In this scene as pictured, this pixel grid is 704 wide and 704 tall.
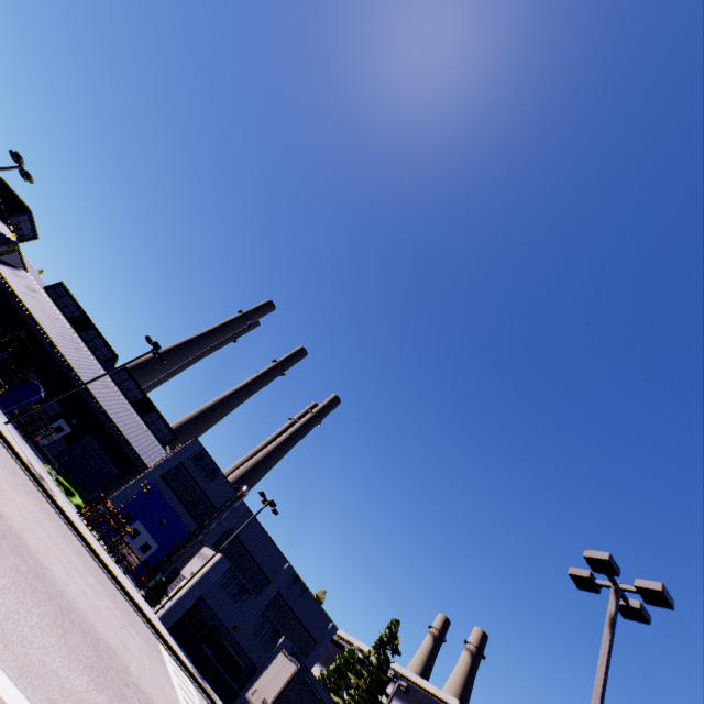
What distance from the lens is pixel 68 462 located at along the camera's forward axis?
1372 inches

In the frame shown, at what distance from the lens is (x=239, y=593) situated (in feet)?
85.7

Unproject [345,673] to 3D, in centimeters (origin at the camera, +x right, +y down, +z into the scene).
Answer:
(-85, 4525, 4950)

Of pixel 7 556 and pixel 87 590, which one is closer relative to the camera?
pixel 7 556

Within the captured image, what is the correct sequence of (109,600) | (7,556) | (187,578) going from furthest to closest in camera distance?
1. (187,578)
2. (109,600)
3. (7,556)

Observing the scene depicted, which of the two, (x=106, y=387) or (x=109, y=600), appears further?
(x=106, y=387)

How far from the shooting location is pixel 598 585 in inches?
419

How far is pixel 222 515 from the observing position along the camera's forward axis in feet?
109

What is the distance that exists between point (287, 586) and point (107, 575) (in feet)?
70.6

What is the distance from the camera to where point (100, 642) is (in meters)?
9.91

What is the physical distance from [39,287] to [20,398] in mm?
13999

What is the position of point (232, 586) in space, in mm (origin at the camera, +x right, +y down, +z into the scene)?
(-8826, 17368, 26031)

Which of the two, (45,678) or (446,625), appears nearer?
(45,678)

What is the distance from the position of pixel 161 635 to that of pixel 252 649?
9.04 meters

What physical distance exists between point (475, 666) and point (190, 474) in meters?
51.8

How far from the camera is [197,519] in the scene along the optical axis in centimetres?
3294

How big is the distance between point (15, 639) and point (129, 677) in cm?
612

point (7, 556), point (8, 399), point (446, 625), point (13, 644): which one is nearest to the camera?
point (13, 644)

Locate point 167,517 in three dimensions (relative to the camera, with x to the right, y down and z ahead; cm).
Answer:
(-1660, 1492, 3172)

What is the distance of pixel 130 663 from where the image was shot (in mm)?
11125

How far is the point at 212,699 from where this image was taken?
786 inches

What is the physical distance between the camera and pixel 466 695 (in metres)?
49.4

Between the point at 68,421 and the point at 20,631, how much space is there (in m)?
37.1
